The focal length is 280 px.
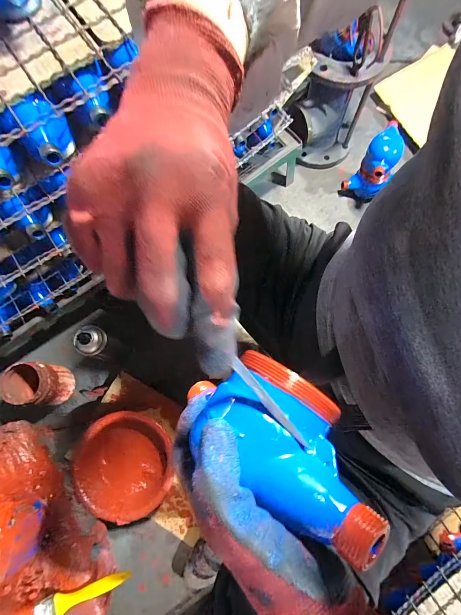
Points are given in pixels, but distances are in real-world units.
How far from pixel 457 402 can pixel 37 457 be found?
66.6cm

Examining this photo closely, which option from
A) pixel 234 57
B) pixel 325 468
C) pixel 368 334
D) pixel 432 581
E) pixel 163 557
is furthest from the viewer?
pixel 163 557

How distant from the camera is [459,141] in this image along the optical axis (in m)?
0.149

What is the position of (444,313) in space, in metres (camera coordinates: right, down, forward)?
(0.120, 0.005, 0.152)

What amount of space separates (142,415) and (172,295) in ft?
1.932

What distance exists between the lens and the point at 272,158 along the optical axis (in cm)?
76.8

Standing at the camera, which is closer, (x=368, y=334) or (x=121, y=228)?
(x=121, y=228)

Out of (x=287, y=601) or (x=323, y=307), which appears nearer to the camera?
(x=287, y=601)

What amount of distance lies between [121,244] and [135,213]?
1.7 centimetres

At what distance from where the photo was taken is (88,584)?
43.8 centimetres

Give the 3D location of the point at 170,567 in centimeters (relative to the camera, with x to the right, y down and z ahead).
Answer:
(-13.6, 59.5, 58.0)

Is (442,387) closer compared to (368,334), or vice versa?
(442,387)

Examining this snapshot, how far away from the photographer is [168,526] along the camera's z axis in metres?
0.602

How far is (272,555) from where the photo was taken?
0.387 feet

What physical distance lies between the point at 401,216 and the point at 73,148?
1.607 ft

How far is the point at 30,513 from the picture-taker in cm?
43.7

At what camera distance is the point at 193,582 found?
55.4 centimetres

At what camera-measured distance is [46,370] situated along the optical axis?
25.04 inches

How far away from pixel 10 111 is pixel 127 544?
807mm

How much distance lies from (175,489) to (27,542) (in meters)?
0.292

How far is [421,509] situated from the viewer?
27.9 centimetres

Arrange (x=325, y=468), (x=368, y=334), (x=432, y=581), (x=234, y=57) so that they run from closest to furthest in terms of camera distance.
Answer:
(x=325, y=468) → (x=234, y=57) → (x=368, y=334) → (x=432, y=581)

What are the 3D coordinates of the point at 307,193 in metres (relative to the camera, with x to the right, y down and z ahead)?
(0.232, -0.326, 0.873)
